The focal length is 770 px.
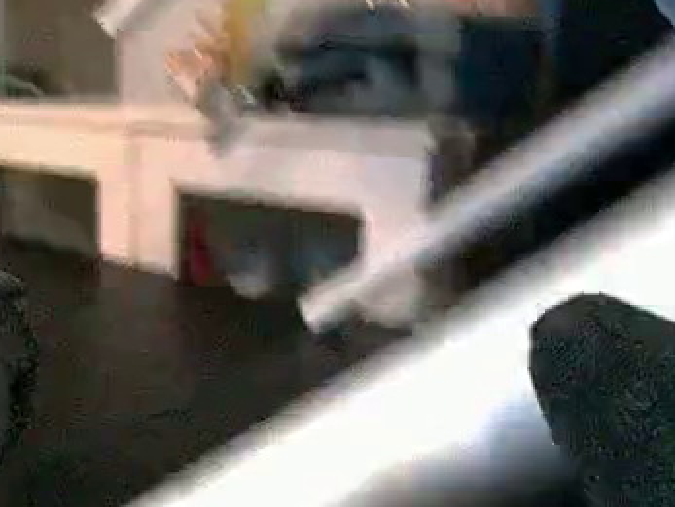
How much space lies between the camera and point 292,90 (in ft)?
2.620

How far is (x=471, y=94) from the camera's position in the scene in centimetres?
75.3

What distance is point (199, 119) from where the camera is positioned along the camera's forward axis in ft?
2.771

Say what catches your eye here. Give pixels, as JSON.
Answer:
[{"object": "leg", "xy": [382, 459]}]

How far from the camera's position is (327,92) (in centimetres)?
78.5

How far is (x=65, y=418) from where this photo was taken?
0.475 meters

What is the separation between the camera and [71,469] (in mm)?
415

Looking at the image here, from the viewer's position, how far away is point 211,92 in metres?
0.826
